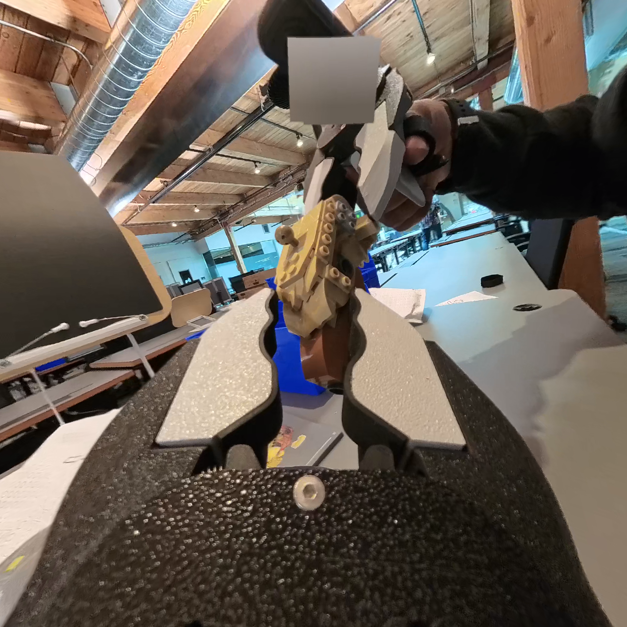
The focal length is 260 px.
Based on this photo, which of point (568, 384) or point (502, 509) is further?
point (568, 384)

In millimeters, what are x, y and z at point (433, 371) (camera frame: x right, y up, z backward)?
(36, -18, -80)

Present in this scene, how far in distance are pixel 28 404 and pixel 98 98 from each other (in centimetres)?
230.0

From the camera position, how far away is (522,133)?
0.25 metres

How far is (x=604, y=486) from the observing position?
0.15m

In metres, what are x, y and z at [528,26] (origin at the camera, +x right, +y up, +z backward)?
(0.891, 1.191, -1.092)

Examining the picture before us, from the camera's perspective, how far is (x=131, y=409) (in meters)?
0.07

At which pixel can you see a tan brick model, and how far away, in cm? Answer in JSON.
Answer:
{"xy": [312, 264], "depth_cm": 12.4}

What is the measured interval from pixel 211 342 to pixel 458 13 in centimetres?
548.5

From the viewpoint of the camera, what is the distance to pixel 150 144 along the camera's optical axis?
2915 mm

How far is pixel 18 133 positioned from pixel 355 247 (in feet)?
16.59

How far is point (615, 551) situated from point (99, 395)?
1898 mm

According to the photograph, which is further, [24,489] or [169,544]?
[24,489]

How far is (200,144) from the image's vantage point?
13.657 feet

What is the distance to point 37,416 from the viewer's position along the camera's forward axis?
1.18 metres

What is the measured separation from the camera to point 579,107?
0.26 metres

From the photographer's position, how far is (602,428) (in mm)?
185
